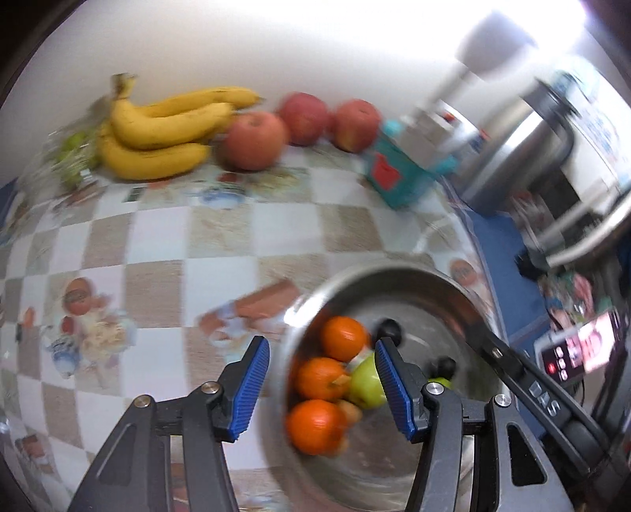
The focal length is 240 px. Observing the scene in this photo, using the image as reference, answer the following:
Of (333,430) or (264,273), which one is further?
(264,273)

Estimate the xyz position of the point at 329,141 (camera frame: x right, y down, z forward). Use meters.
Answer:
(0.014, -0.201, 0.317)

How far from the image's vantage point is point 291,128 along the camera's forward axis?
0.860ft

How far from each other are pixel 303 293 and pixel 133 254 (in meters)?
0.173

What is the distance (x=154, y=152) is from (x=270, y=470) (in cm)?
33.7

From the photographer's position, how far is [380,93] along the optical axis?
30.1 cm

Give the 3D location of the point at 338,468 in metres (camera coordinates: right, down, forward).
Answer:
(0.016, 0.160, 0.156)

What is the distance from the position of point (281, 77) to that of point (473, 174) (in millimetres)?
333

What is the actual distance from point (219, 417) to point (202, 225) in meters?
0.197

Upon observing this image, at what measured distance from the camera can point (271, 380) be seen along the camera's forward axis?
180 millimetres

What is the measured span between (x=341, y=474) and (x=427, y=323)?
170 mm

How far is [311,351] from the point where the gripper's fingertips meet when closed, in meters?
0.060

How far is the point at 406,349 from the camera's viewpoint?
21.7 centimetres

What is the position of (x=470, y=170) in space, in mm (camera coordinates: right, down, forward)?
(247, -175, 313)

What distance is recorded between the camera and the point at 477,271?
0.926ft

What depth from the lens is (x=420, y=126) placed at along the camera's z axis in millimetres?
170

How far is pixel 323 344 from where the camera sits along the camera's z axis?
0.184 metres

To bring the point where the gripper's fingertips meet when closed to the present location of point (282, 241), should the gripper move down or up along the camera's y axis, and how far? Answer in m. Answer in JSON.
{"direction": "up", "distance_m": 0.069}

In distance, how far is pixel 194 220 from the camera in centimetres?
21.3

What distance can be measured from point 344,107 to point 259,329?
0.971 ft

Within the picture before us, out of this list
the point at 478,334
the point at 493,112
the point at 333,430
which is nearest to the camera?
the point at 333,430

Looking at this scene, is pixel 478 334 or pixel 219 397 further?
pixel 478 334

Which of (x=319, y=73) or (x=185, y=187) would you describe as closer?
(x=185, y=187)

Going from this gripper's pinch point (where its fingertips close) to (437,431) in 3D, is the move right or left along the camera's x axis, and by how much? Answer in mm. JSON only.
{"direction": "right", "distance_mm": 34}

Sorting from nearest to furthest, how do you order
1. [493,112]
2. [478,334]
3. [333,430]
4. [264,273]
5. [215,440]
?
[215,440], [333,430], [478,334], [264,273], [493,112]

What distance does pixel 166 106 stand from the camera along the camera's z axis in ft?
0.636

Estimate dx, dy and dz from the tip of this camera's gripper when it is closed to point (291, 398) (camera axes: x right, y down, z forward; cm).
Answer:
(-2.0, 5.3, 2.8)
